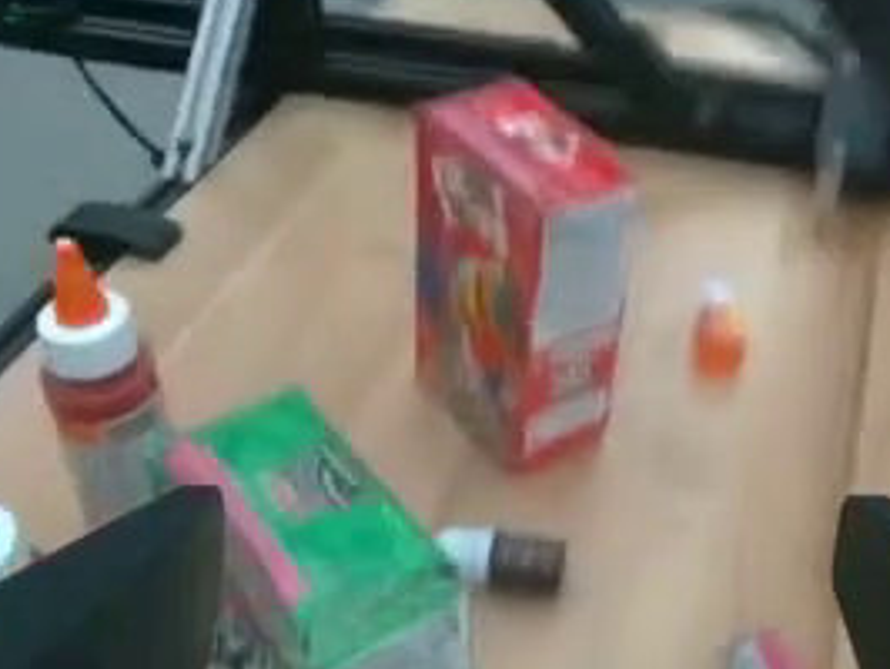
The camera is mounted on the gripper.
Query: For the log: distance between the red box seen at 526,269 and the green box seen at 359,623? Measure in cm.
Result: ~16.2 centimeters
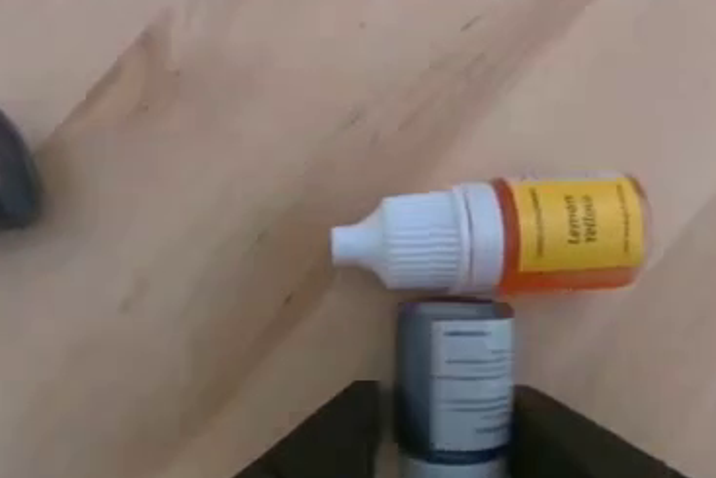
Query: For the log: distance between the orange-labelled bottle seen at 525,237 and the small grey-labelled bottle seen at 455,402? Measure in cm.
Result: ~2.5 centimeters
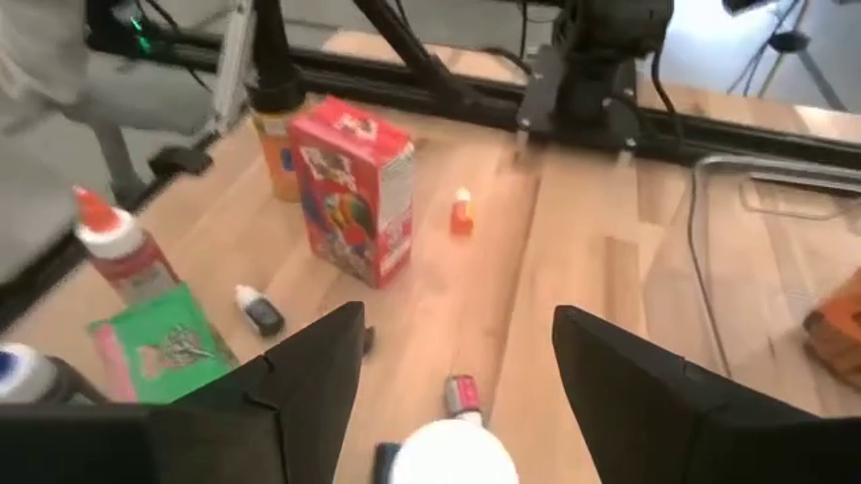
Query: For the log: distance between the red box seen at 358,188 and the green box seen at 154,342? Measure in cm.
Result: ~14.5 centimeters
